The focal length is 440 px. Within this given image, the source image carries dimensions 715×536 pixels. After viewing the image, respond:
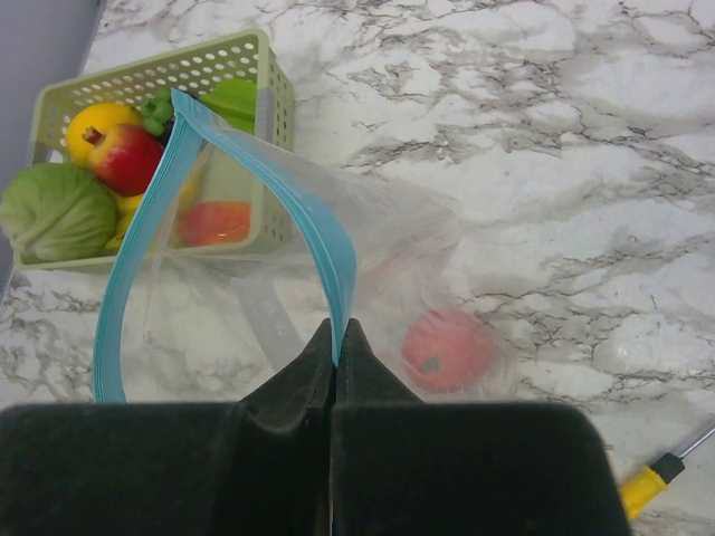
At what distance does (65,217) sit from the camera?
41.9cm

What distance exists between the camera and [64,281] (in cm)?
53.4

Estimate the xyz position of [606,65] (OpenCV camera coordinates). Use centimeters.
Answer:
(21.5, -18.0, 38.0)

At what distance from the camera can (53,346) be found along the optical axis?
0.52 metres

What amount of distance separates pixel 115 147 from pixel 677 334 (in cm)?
52.8

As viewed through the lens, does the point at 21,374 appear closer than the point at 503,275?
No

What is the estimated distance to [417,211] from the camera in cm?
40.6

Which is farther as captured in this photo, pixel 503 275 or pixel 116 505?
pixel 503 275

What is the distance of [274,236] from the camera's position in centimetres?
39.8

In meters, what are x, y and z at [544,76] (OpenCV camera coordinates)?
(0.167, -0.176, 0.395)

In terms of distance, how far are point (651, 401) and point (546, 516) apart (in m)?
0.37

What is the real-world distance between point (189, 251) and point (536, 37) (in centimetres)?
38.5

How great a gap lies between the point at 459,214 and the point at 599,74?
0.564 feet

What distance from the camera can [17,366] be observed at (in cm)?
53.4

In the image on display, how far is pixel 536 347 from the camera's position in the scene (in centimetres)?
35.7

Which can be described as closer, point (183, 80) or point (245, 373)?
point (245, 373)

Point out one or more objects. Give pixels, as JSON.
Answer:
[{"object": "clear soft plastic zip-top bag", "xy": [225, 290]}]

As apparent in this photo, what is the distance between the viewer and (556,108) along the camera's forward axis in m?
0.39
